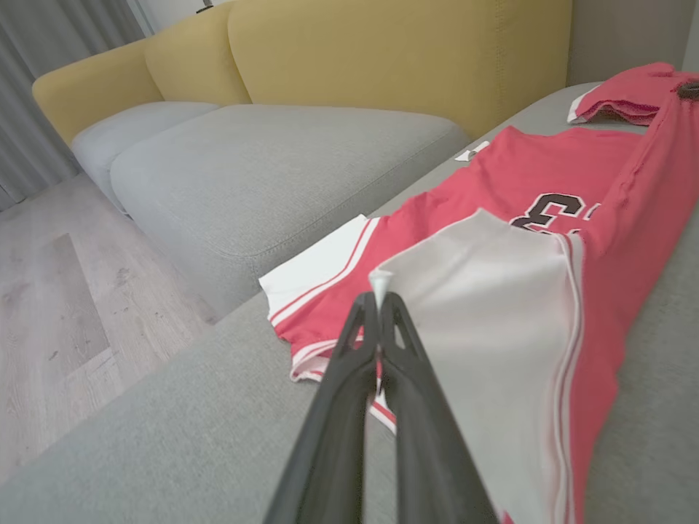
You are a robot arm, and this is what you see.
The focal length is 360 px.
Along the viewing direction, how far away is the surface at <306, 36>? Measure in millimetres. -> 1010 mm
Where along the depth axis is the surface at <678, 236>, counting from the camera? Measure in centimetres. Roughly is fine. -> 25 cm
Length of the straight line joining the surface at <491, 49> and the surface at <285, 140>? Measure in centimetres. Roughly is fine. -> 44 cm
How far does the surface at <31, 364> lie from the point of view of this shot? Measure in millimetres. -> 1046 mm
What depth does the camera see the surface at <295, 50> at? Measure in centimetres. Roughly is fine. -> 108 cm
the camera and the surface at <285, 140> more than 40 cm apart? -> yes
